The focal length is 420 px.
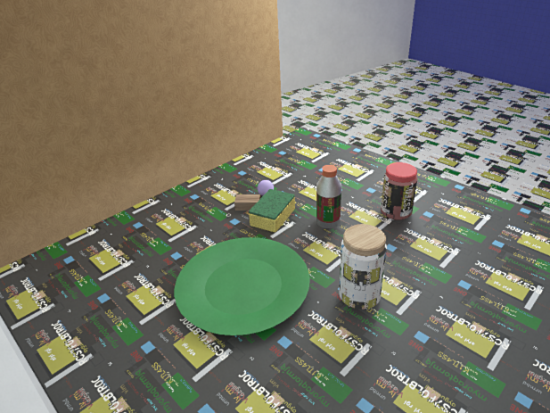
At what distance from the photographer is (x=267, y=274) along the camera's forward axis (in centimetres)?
78.8

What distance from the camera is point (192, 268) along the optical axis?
800 millimetres

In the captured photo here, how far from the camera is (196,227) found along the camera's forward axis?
3.047 feet

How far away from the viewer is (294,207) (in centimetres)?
96.0

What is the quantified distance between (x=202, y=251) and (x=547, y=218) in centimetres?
73.9

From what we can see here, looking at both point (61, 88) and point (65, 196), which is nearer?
point (61, 88)

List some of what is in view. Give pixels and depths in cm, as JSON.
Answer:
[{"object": "plate", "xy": [242, 286], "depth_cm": 76.5}, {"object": "sponge", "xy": [272, 210], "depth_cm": 89.8}, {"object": "jar", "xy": [398, 191], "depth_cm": 86.4}]

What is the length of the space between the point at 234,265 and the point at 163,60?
0.560 metres

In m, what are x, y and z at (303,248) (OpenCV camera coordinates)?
(0.058, 0.085, 0.850)

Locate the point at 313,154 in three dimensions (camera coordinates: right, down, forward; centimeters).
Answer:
(10.9, -14.7, 118.3)

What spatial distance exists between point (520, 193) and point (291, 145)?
159.4 cm

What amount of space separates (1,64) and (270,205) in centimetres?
58.7

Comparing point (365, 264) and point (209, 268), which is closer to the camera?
point (365, 264)

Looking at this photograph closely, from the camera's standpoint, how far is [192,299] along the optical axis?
0.737m

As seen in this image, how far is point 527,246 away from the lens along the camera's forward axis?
0.818 m

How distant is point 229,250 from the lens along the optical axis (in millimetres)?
840

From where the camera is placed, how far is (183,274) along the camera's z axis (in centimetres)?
78.5

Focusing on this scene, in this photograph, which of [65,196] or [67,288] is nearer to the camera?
[67,288]
